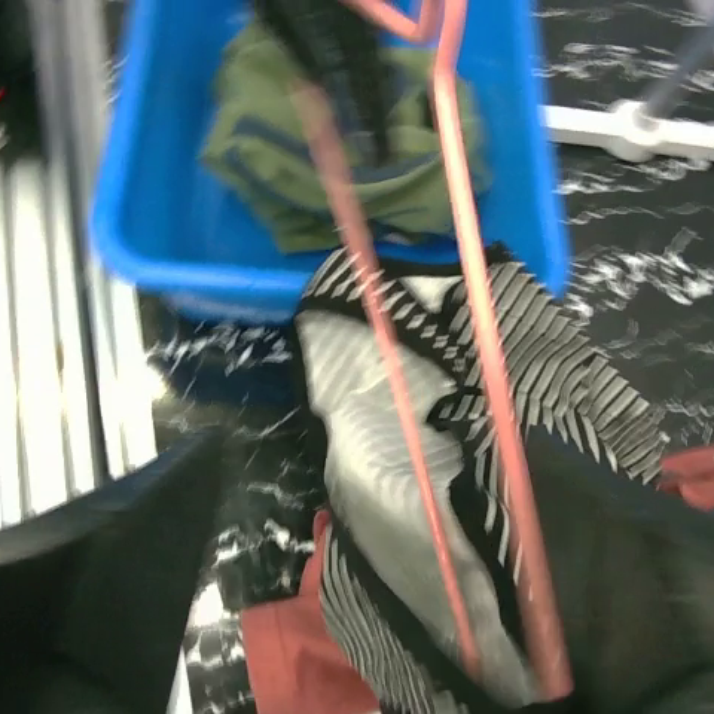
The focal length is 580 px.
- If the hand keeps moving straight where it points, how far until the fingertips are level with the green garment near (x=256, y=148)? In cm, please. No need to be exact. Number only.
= 29
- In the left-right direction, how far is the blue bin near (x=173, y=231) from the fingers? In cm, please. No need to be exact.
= 16 to the left
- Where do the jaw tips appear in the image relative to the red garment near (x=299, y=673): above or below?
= above
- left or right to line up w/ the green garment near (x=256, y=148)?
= left
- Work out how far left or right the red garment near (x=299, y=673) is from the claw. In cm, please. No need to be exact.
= 5 to the left
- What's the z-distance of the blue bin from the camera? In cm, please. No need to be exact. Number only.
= 46
